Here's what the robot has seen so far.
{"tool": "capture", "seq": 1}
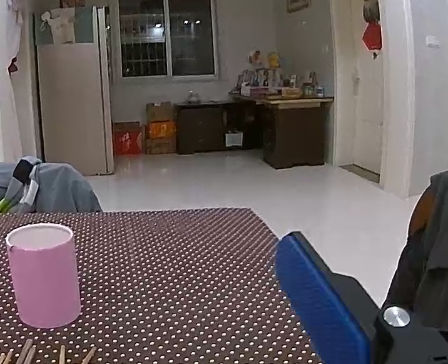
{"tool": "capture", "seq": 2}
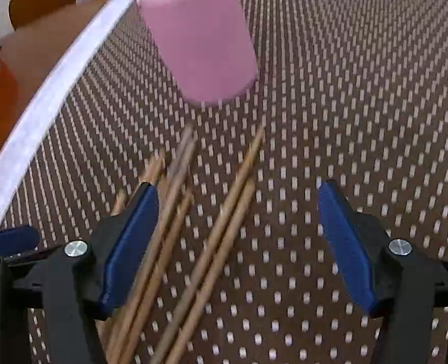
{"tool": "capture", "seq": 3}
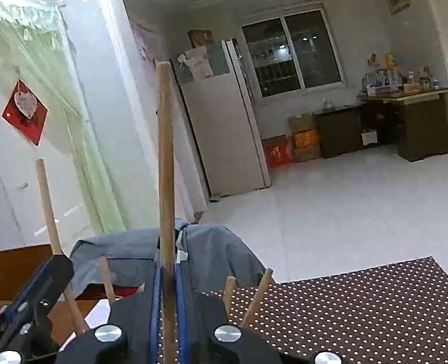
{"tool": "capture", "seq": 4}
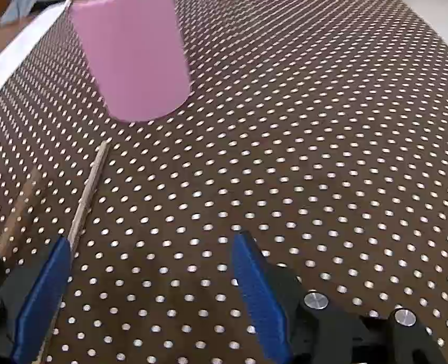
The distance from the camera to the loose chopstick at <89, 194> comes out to 0.21 metres.
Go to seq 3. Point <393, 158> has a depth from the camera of 3.45 metres.
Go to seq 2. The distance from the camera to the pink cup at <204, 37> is 0.22 metres.
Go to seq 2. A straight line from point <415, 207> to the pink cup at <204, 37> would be 0.20 metres long.
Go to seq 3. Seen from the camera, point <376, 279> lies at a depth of 0.48 metres.
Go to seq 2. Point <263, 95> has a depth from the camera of 0.26 metres.
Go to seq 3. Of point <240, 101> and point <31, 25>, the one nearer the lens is point <31, 25>.
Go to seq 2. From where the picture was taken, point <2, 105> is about 0.43 metres away.
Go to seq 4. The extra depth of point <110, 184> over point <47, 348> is 0.07 metres.
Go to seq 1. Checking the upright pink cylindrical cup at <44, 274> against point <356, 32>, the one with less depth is the upright pink cylindrical cup at <44, 274>.
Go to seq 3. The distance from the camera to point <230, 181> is 3.70 metres.
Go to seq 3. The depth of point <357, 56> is 4.12 metres.
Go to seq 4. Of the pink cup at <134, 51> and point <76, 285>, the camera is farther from the pink cup at <134, 51>.
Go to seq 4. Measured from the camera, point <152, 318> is 0.16 metres away.
